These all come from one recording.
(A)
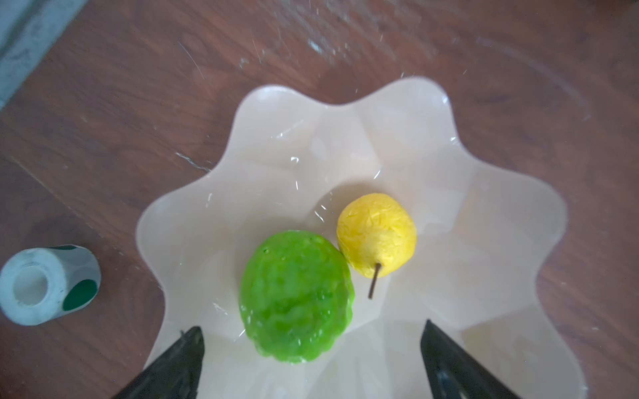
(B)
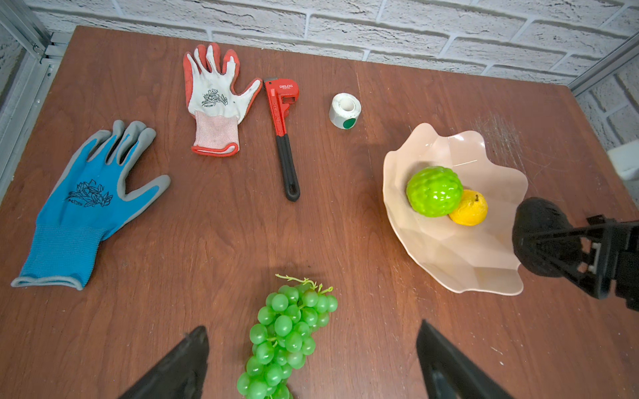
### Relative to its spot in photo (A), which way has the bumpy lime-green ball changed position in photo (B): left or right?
right

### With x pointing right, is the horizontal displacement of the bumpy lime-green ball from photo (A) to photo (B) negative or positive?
positive

